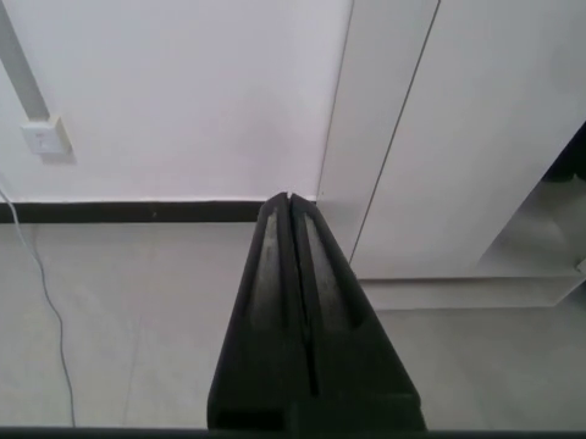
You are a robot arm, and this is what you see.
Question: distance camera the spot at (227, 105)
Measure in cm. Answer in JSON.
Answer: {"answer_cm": 84.4}

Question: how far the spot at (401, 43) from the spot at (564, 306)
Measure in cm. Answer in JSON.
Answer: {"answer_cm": 89.2}

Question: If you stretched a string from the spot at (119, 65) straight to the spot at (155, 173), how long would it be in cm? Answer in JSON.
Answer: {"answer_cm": 27.5}

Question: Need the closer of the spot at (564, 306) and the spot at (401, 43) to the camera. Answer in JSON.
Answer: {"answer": "spot at (401, 43)"}

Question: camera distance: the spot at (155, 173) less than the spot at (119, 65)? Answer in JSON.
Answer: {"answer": false}

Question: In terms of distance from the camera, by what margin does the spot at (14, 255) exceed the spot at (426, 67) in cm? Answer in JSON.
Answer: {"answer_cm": 42.9}

